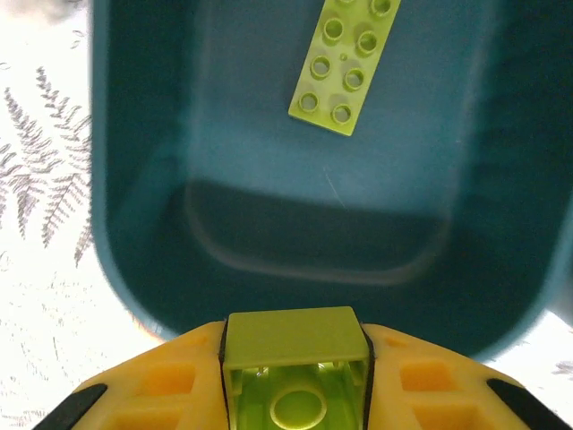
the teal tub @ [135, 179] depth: 13.1 cm
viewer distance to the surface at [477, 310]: 14.2 cm
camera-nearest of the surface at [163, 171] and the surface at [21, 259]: the surface at [163, 171]
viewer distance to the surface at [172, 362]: 7.1 cm
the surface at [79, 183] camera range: 17.9 cm
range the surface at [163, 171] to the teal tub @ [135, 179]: 2.3 cm
